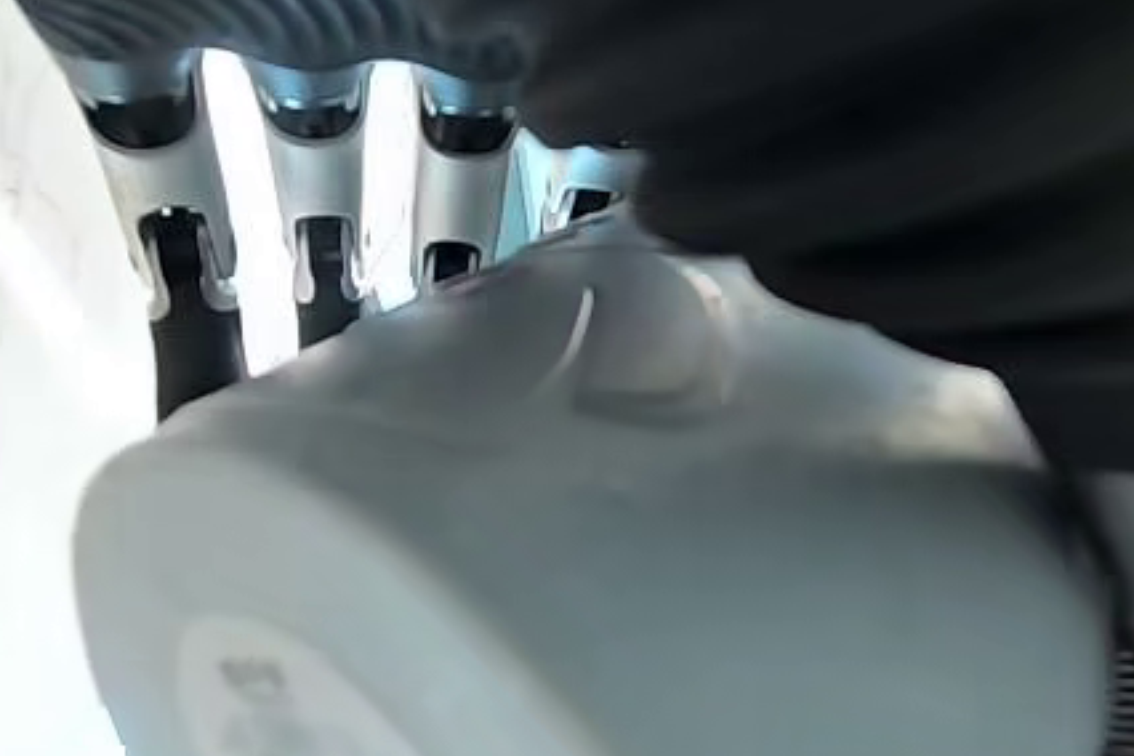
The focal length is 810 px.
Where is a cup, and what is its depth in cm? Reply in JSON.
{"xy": [629, 650], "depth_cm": 6.3}
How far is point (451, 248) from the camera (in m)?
0.170
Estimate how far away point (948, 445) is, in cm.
7.8
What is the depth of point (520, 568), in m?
0.065
